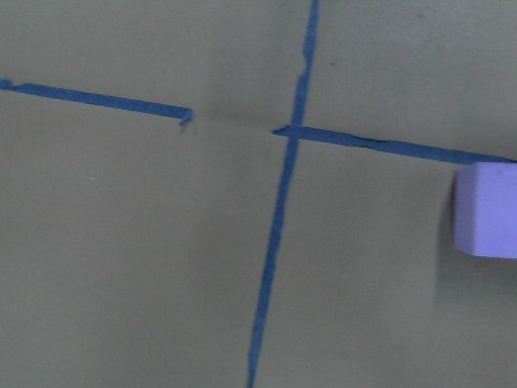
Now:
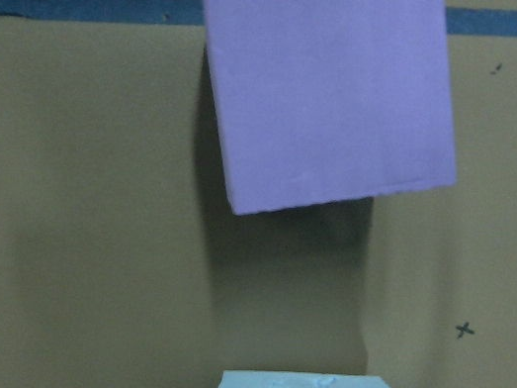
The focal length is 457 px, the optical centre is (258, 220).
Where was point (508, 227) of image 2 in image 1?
out of view
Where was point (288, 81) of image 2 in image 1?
[507, 207]
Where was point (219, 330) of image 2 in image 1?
[435, 312]
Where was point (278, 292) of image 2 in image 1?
[470, 300]
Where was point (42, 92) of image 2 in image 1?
[374, 184]
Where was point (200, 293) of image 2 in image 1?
[429, 291]
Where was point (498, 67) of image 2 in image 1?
out of view
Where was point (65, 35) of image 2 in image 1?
[391, 160]
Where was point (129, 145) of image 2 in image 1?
[409, 214]
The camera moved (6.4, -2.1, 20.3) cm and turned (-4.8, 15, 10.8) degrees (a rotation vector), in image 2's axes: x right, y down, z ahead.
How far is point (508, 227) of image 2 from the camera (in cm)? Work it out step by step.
In image 1: out of view, so can't triangulate
Estimated depth ≈ 18.9 cm
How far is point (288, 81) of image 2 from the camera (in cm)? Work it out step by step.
In image 1: (507, 207)
Lens distortion: small
Corrected for the turn = (507, 207) rotated by (4.8, -15, -10.8) degrees = (361, 140)
Disparity in x = 361 - 288 = 73 px
Pixels from centre = 361 - 258 = 103 px
Depth = (focal length × move right - pixels from centre × move ahead) / disparity = (457 × 6.4 - 103 × 20.3) / 73 = (2924.8 - 2090.9) / 73 = 833.9 / 73 = 11.4 cm
